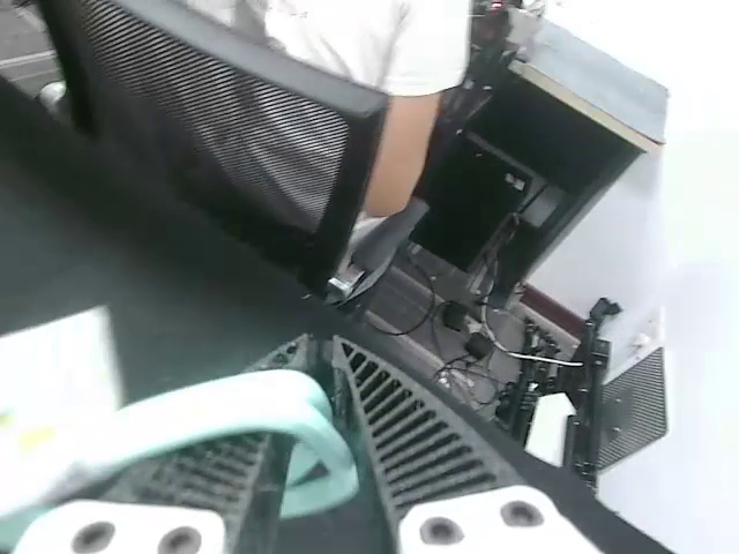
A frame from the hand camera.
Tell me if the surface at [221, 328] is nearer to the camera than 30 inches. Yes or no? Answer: yes
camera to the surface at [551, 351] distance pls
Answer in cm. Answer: about 165.0 centimetres
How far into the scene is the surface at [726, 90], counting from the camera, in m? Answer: about 1.283 metres
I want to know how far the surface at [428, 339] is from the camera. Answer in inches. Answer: about 59.4 inches
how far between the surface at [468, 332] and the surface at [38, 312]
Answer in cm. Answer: about 133.7 centimetres
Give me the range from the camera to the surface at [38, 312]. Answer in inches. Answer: about 14.7 inches
